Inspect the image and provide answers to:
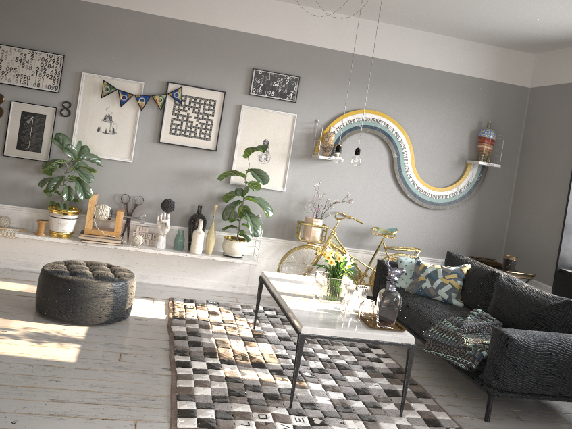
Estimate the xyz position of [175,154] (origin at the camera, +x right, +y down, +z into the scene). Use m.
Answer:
(-1.10, -0.60, 5.91)

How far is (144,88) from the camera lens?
18.9 feet

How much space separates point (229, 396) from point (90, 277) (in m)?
1.57

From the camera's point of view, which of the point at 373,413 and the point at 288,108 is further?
the point at 288,108

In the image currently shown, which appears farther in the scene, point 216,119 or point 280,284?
point 216,119

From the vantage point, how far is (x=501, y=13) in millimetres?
5154

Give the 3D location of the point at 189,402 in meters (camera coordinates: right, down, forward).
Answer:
(-0.54, 1.05, 3.43)

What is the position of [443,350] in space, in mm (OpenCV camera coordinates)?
(1107, 954, 4310)

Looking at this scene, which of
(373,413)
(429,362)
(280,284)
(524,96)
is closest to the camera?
(373,413)

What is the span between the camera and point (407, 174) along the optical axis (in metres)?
6.39

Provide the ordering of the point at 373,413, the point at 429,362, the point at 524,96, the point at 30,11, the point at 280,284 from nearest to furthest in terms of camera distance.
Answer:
the point at 373,413 → the point at 280,284 → the point at 429,362 → the point at 30,11 → the point at 524,96

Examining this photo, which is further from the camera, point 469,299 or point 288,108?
point 288,108

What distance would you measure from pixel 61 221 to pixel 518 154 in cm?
486

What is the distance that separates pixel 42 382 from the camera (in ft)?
11.3

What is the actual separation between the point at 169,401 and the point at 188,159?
2.96m

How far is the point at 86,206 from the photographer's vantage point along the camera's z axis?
580 centimetres

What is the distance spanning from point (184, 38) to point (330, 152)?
1.85 m

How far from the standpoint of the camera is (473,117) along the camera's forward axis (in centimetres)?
650

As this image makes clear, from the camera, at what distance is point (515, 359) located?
3.81 m

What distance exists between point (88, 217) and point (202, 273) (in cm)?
127

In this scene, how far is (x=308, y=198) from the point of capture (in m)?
6.24

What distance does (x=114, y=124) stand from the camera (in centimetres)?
573

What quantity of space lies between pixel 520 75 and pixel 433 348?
3.64m
